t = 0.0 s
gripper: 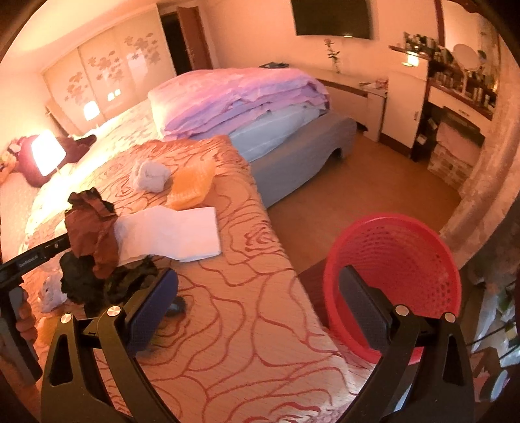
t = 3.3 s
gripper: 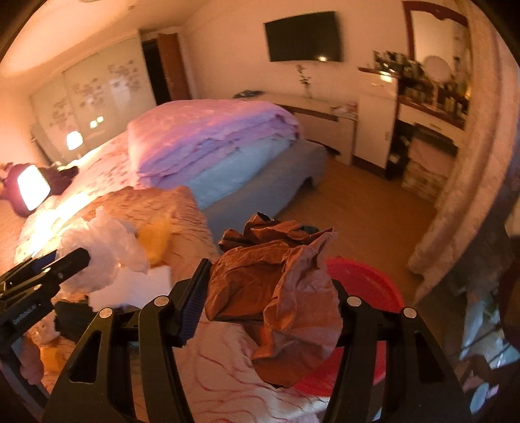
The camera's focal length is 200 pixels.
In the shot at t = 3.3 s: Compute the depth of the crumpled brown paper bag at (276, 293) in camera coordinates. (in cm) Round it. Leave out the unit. 7
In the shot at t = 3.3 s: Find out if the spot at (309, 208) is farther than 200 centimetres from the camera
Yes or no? No
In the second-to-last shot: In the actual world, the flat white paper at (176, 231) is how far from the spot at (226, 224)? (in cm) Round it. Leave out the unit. 6
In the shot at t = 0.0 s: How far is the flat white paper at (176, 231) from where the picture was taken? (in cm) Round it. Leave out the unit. 20
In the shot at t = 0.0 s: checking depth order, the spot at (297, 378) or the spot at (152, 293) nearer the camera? spot at (152, 293)
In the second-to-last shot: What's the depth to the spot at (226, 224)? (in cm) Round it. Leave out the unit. 22
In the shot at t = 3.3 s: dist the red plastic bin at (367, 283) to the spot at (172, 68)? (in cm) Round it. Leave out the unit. 436
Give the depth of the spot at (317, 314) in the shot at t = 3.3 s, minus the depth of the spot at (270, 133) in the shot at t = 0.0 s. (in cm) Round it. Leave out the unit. -79
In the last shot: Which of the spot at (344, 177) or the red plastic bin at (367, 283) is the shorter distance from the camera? red plastic bin at (367, 283)
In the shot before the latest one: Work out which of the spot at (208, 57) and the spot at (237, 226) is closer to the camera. spot at (237, 226)
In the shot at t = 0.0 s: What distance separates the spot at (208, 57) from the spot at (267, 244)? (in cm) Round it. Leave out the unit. 466
